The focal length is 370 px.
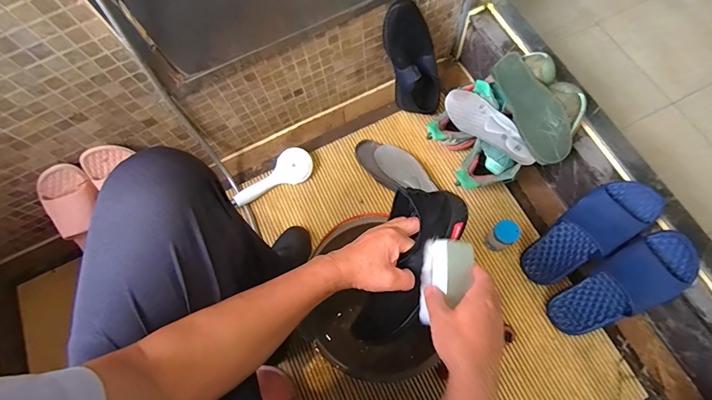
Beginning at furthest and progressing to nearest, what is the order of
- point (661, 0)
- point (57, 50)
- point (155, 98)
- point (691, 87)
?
point (661, 0), point (691, 87), point (155, 98), point (57, 50)

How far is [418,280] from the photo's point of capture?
51.2 cm

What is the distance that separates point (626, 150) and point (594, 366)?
1.417ft

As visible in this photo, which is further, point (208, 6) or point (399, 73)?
point (399, 73)

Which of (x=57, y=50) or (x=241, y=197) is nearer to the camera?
(x=57, y=50)

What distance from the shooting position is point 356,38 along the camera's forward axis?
833mm

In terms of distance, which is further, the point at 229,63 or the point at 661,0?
the point at 661,0

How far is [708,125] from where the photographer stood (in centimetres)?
92.4

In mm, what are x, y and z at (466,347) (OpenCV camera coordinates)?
(112, 150, 381)

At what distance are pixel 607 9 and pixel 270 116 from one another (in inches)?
39.20

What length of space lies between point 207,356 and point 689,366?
0.88 meters

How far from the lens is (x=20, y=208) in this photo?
2.717 feet

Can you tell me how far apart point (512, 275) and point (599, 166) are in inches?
11.04

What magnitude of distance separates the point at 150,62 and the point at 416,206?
51.5cm

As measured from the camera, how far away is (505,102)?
2.595ft

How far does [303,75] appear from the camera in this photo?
0.86 meters

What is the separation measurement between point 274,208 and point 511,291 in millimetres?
573

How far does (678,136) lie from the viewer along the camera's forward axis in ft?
3.02

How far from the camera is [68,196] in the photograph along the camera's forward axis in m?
0.77

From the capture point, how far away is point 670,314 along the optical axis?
70.6 cm

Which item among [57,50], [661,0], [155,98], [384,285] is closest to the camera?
[384,285]

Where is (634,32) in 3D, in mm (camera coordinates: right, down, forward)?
(767, -460, 1032)

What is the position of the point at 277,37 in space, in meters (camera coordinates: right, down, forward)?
(-0.152, -0.315, 0.724)
